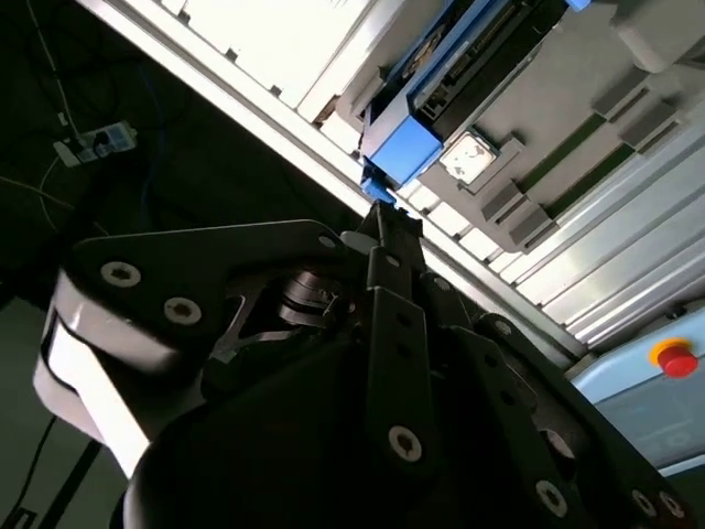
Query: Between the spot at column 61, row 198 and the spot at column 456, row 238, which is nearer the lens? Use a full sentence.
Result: Of the spot at column 61, row 198 and the spot at column 456, row 238, the one nearer the lens is the spot at column 456, row 238.
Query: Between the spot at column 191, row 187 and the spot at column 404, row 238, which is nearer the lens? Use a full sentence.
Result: Of the spot at column 191, row 187 and the spot at column 404, row 238, the one nearer the lens is the spot at column 404, row 238.
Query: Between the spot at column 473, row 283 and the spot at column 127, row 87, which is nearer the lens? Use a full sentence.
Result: Of the spot at column 473, row 283 and the spot at column 127, row 87, the one nearer the lens is the spot at column 473, row 283.
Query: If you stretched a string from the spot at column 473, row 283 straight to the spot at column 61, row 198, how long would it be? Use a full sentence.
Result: The distance of the spot at column 473, row 283 from the spot at column 61, row 198 is about 1.342 meters.
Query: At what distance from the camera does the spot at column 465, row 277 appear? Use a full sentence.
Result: By my estimate, the spot at column 465, row 277 is 0.419 meters from the camera.
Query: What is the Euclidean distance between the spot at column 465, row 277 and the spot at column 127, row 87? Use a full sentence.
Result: The distance separating the spot at column 465, row 277 and the spot at column 127, row 87 is roughly 1.104 meters.
